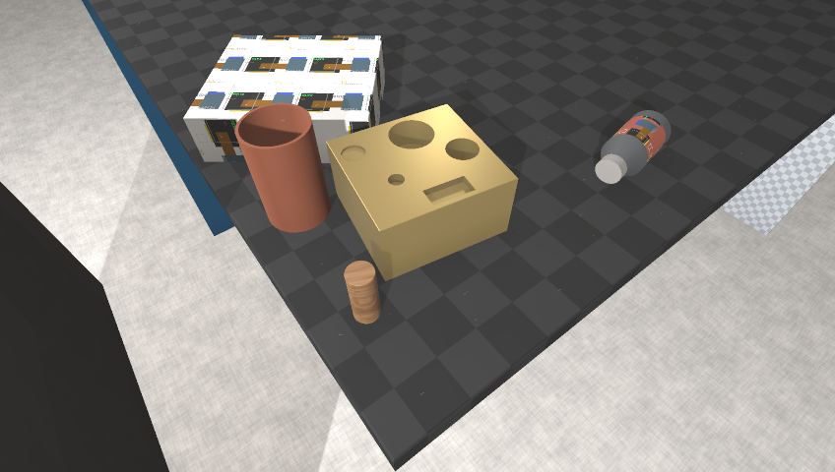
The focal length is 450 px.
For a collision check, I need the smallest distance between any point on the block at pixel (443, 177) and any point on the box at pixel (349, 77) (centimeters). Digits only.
3

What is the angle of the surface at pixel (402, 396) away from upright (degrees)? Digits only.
90

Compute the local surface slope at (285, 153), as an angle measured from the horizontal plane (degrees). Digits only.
90

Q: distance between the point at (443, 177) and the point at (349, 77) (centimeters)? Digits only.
22

